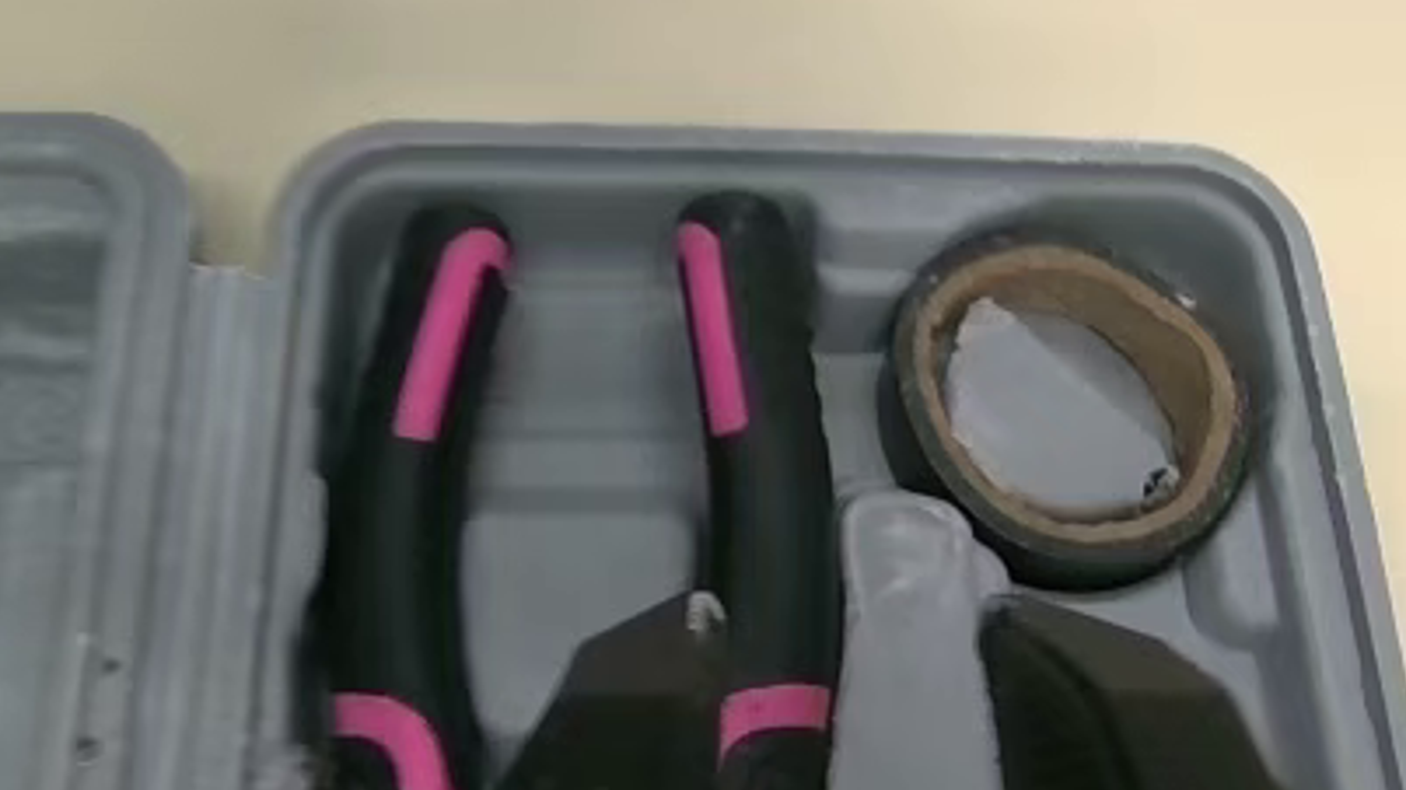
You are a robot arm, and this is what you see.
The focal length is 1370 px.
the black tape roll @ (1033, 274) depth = 16.2 centimeters
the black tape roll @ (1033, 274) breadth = 4.3 centimeters
